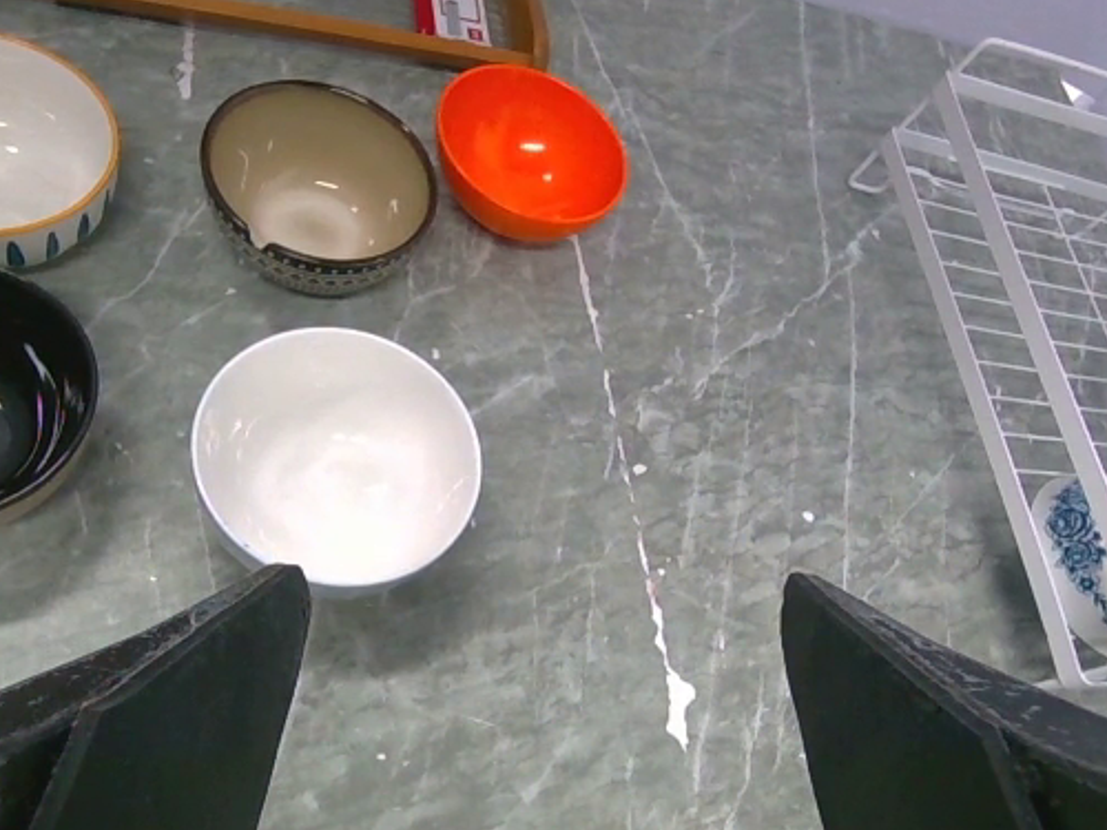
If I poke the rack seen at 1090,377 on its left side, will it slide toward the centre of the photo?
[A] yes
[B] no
B
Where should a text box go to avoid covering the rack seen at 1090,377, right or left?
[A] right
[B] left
B
